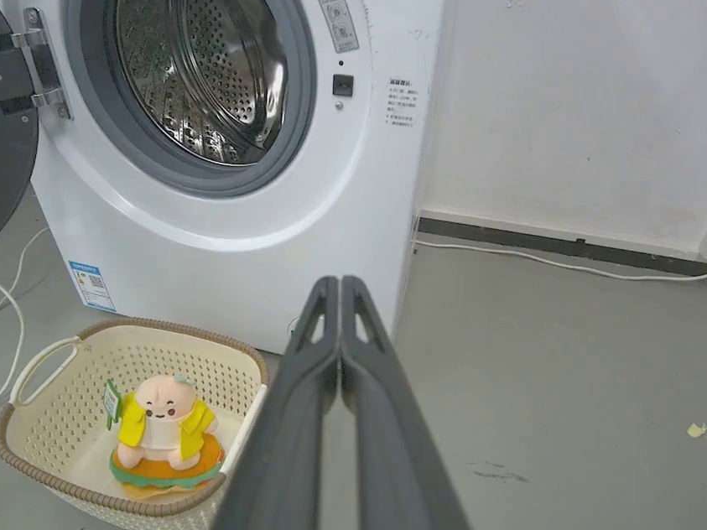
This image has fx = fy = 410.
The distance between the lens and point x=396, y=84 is 41.7 centimetres.
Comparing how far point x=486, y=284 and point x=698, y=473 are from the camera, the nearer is point x=698, y=473.
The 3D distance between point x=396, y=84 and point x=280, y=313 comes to 38.4 centimetres.
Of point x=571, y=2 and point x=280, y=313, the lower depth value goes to point x=280, y=313.
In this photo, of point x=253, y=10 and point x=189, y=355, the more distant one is point x=253, y=10.
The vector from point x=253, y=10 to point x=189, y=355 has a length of 60.6 centimetres.
